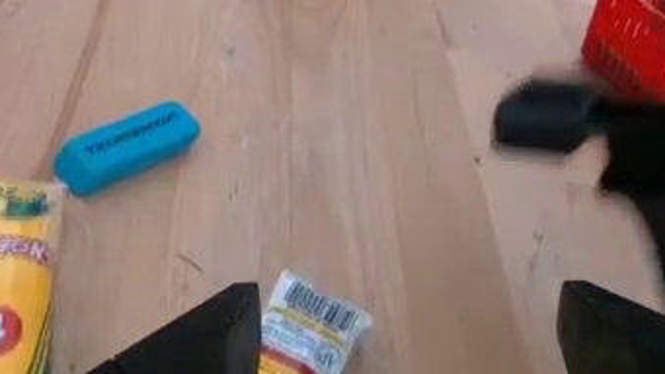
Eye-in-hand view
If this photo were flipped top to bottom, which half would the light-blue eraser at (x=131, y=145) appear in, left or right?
Left
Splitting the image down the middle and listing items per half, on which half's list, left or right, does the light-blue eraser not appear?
Right
